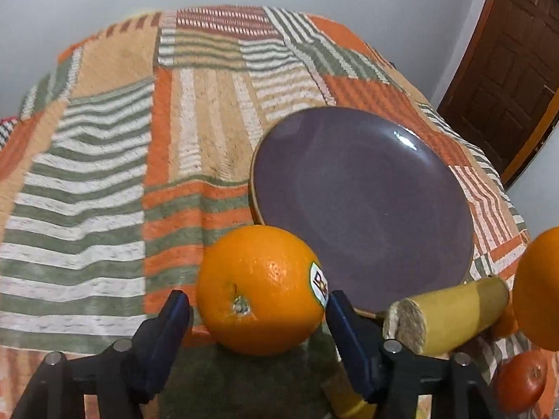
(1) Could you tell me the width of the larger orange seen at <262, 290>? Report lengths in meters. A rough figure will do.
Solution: about 0.06 m
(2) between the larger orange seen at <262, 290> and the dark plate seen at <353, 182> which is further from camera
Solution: the dark plate
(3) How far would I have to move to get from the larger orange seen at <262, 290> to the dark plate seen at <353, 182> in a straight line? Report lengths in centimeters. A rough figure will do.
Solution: about 13 cm
